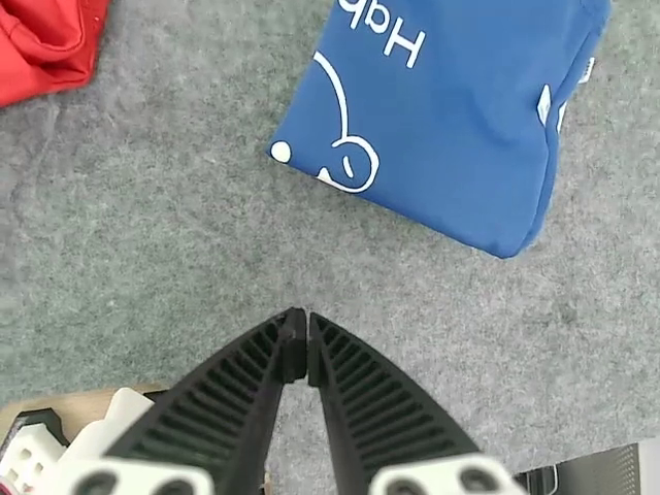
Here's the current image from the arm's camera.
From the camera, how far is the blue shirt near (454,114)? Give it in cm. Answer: 23.5 cm.
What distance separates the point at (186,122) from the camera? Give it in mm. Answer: 235 mm.
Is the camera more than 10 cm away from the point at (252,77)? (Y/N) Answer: Y.
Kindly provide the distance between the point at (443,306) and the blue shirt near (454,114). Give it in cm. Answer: 11.6 cm.
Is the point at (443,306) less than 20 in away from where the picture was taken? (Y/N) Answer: Y.
